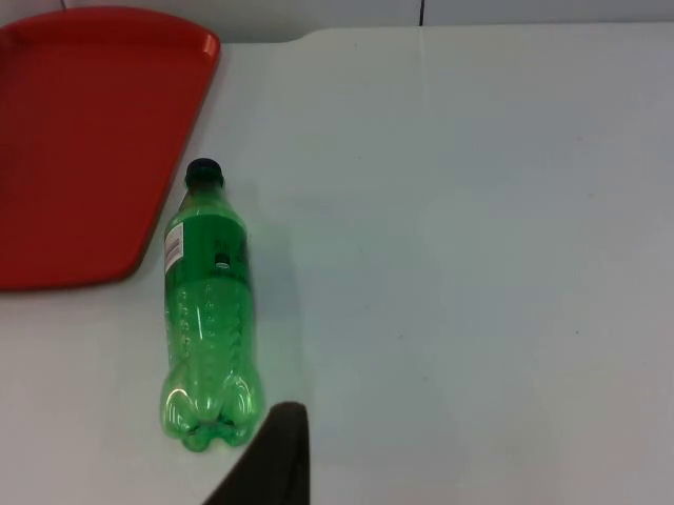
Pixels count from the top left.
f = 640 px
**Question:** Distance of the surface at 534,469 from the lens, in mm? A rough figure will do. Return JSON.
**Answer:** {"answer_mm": 391}

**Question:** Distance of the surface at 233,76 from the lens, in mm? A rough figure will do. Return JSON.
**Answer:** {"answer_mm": 667}

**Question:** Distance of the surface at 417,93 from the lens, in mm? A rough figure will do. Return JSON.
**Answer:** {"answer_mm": 641}

